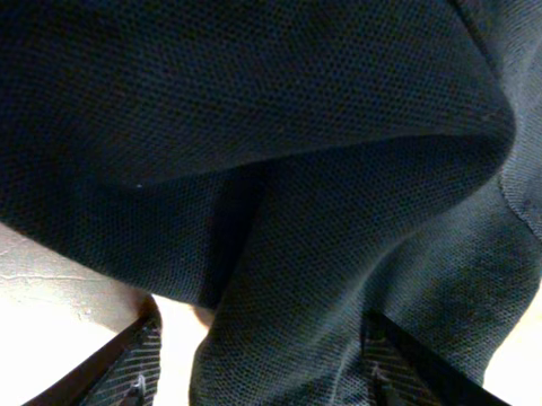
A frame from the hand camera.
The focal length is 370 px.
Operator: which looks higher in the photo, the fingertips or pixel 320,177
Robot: pixel 320,177
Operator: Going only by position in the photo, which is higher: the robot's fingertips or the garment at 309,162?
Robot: the garment at 309,162
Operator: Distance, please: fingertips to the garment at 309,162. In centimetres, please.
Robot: 5.1
